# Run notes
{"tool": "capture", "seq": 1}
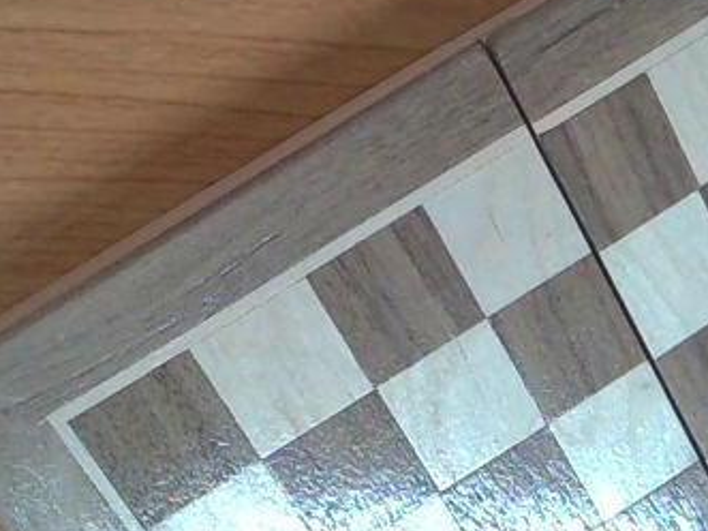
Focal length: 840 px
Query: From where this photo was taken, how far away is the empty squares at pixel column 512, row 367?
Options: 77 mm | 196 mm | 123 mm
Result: 196 mm
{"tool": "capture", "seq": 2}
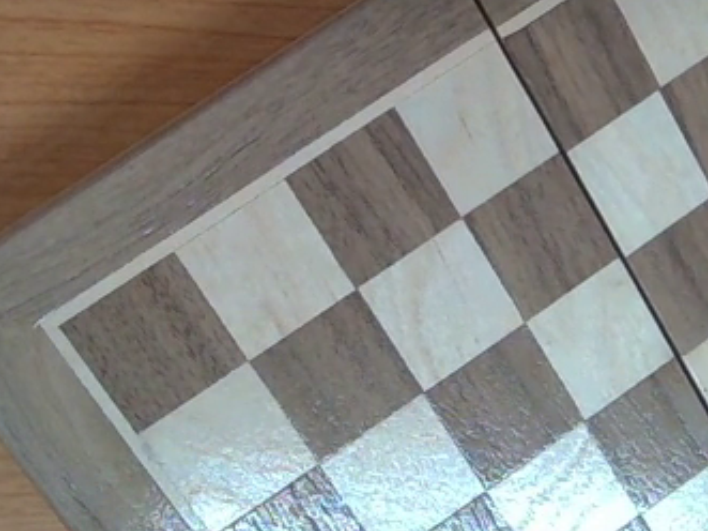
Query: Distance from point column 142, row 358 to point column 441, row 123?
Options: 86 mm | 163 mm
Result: 86 mm
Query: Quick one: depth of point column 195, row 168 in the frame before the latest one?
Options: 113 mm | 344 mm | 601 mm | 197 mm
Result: 197 mm
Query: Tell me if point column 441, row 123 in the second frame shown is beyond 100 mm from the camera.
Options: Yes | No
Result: Yes
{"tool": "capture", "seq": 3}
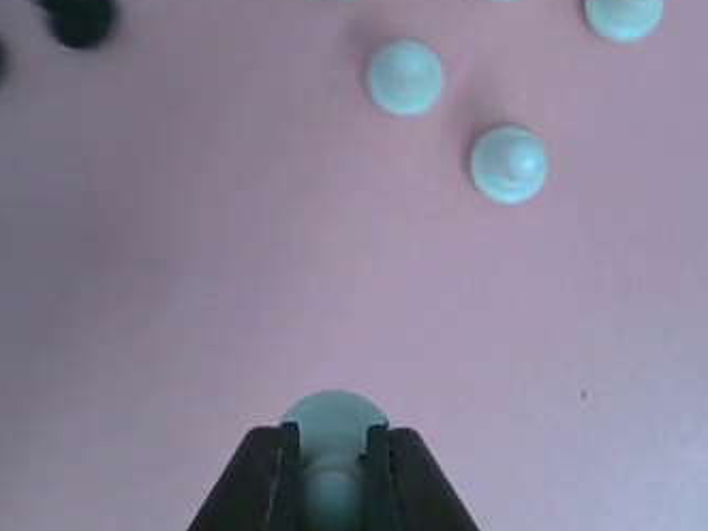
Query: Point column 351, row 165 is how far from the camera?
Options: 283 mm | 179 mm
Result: 179 mm
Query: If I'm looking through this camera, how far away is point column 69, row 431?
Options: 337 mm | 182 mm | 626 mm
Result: 182 mm
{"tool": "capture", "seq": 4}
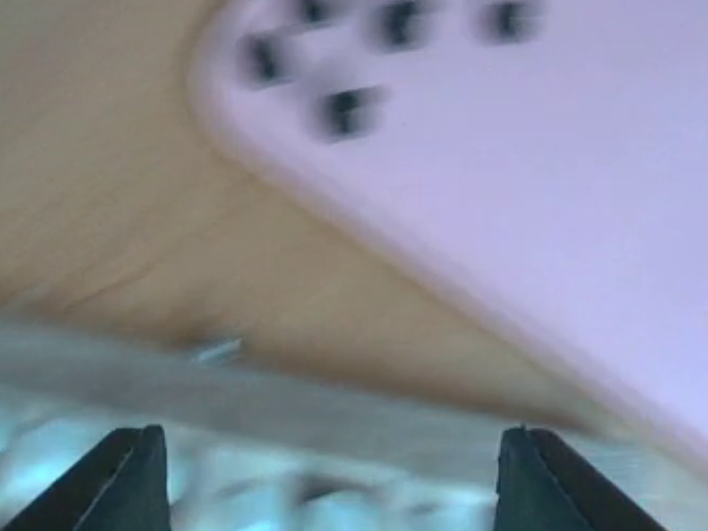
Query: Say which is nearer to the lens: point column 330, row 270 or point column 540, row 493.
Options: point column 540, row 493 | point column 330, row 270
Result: point column 540, row 493
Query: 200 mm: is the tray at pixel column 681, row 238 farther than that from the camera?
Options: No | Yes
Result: Yes
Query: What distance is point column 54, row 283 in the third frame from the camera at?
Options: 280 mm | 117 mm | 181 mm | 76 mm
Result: 181 mm
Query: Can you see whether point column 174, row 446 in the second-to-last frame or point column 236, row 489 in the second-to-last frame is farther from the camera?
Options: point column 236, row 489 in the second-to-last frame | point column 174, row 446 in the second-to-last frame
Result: point column 174, row 446 in the second-to-last frame
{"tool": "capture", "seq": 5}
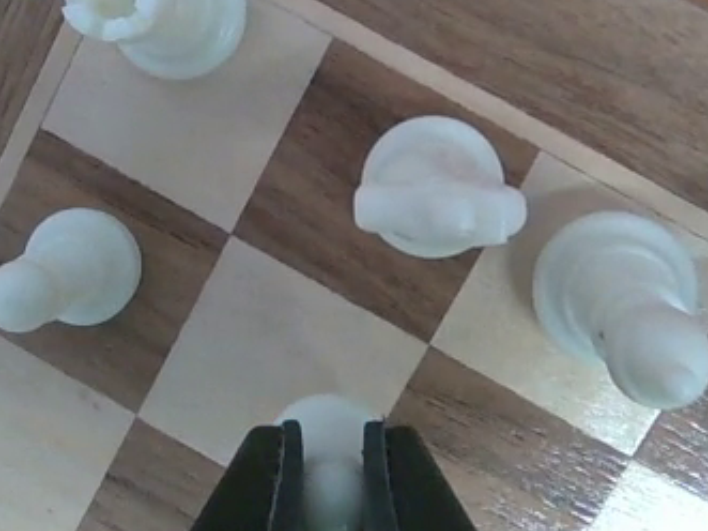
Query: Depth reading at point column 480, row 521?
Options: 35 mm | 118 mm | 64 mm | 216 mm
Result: 118 mm
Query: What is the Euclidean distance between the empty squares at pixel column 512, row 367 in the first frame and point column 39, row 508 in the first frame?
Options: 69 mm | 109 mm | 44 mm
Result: 109 mm
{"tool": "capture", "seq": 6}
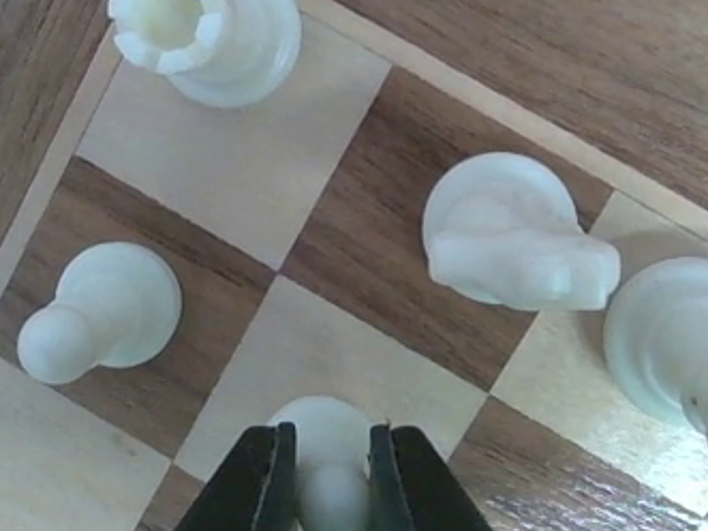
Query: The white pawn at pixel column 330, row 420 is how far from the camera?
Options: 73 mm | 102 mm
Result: 102 mm
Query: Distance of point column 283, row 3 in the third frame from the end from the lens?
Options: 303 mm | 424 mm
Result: 303 mm
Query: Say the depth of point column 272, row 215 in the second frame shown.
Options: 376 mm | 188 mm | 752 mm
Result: 188 mm
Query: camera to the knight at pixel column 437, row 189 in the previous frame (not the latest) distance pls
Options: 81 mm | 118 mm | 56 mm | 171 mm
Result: 81 mm
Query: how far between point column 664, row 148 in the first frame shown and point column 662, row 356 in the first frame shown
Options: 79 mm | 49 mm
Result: 49 mm
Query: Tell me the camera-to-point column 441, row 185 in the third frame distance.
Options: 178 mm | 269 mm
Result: 178 mm
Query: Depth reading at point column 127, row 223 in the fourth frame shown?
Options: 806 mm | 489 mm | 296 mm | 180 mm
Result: 296 mm
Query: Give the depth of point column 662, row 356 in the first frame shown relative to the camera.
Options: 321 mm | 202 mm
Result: 202 mm
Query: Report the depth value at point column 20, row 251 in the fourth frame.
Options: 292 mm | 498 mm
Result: 292 mm
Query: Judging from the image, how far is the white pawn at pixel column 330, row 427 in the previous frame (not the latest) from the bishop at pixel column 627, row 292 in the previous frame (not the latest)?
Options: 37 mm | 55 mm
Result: 37 mm
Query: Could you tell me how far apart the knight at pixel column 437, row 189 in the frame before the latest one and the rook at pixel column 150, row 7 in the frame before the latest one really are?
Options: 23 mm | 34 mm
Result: 34 mm
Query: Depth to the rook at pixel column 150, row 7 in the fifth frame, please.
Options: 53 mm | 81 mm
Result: 81 mm
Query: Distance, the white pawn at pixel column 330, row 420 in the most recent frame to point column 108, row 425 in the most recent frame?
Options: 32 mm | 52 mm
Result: 32 mm
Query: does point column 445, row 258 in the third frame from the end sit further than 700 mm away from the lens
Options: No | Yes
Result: No
